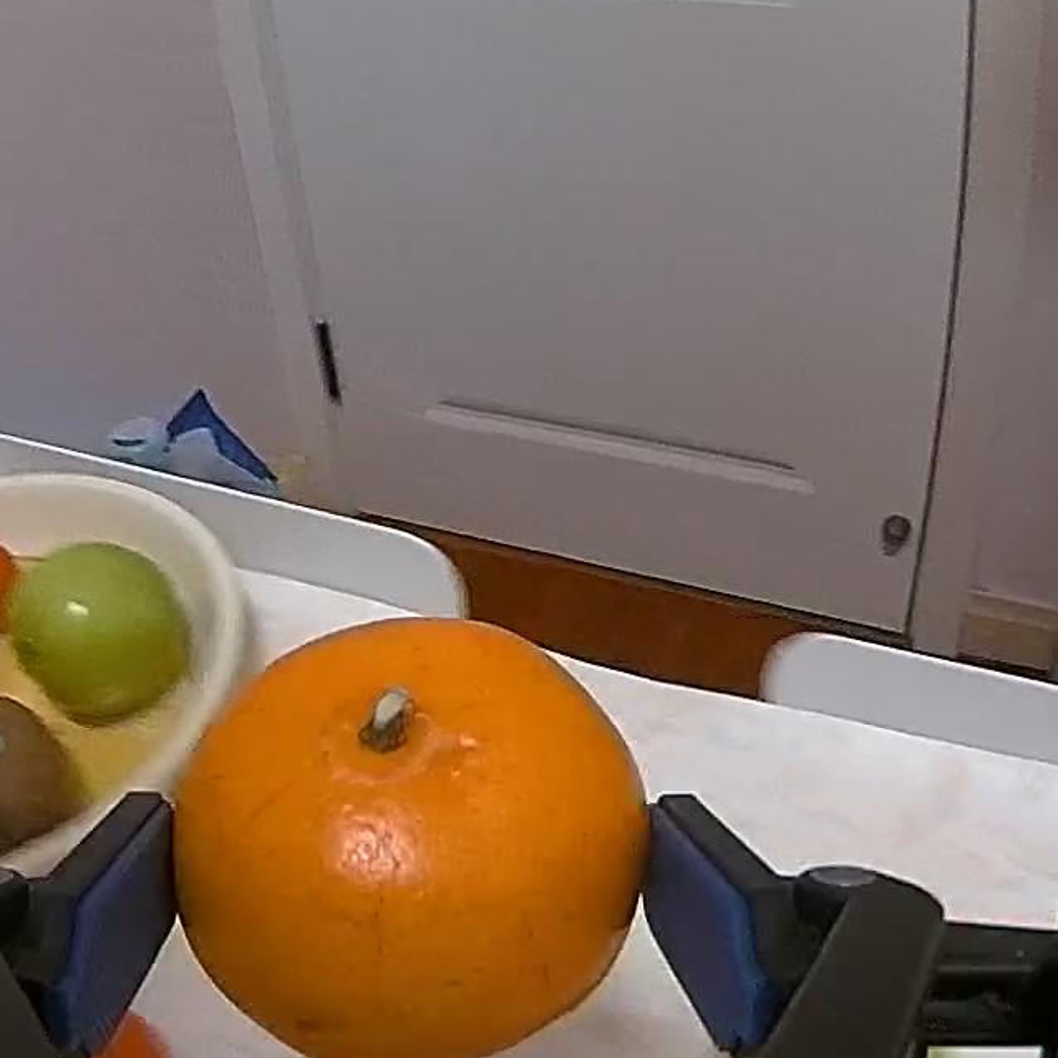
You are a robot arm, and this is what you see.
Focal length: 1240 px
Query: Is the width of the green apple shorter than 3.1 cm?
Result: No
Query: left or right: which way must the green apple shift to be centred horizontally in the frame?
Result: Right
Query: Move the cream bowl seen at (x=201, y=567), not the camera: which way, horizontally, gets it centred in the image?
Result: Right
